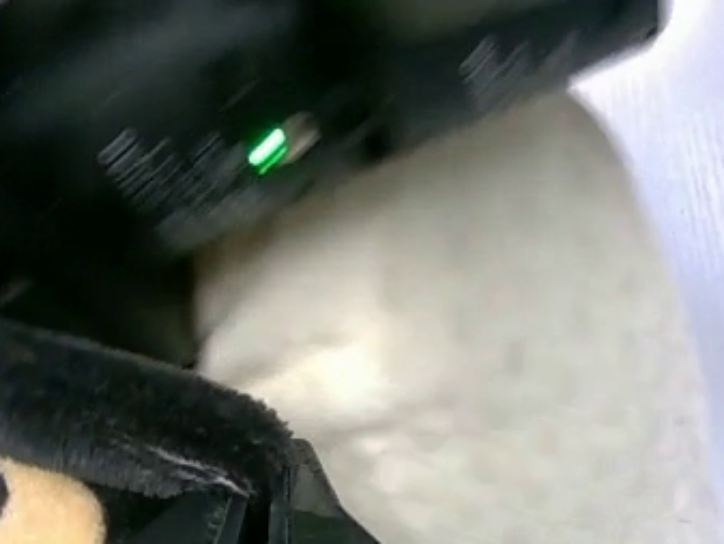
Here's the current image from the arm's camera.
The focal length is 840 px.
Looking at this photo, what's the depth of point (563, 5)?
14 centimeters

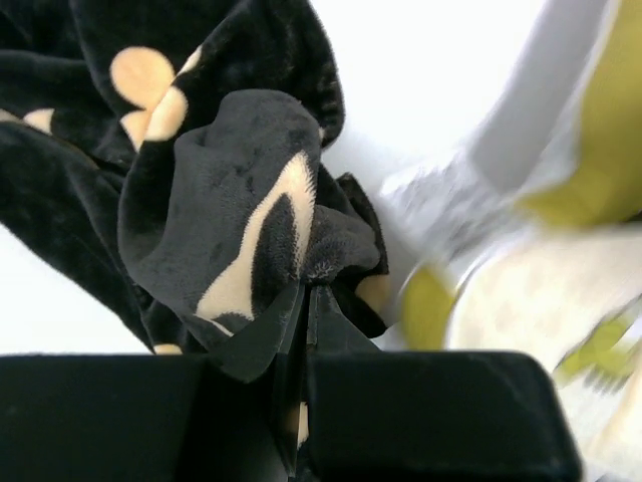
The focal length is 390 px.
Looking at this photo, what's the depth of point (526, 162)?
27 centimeters

